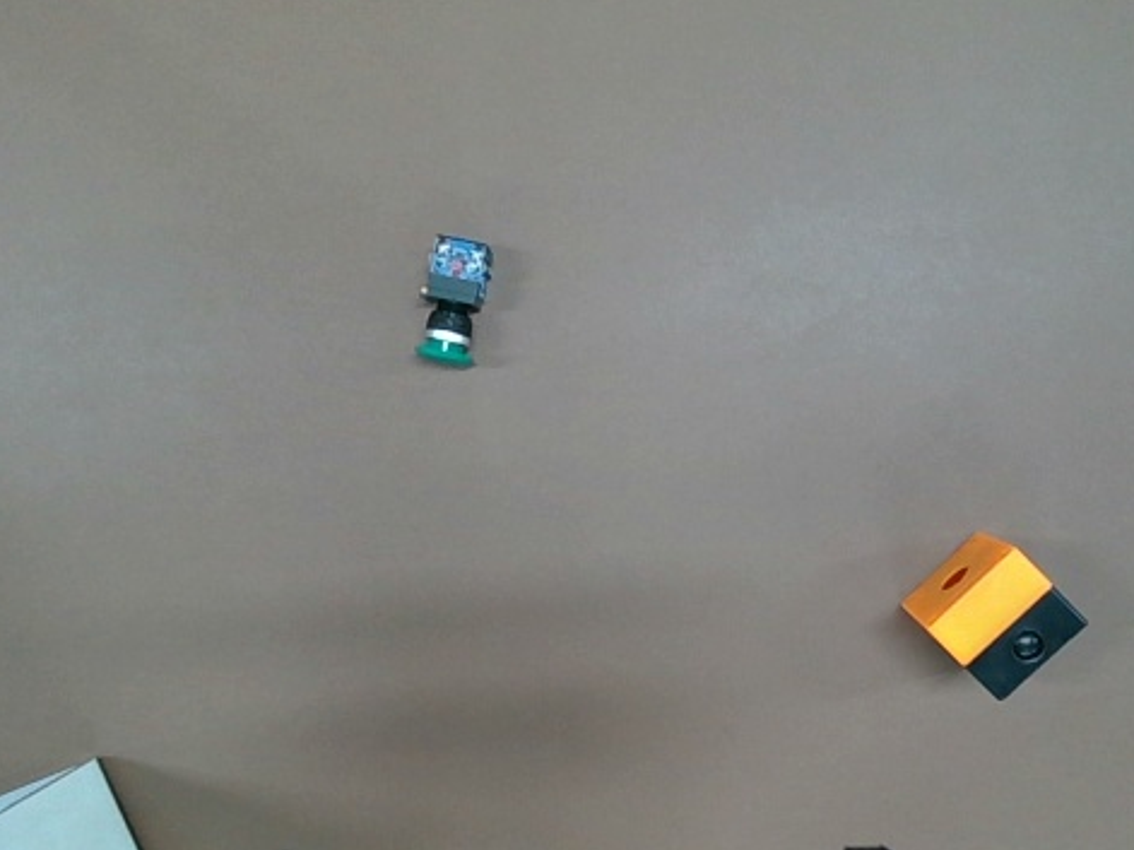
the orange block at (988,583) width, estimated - 7.4 cm
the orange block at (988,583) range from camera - 55.2 cm
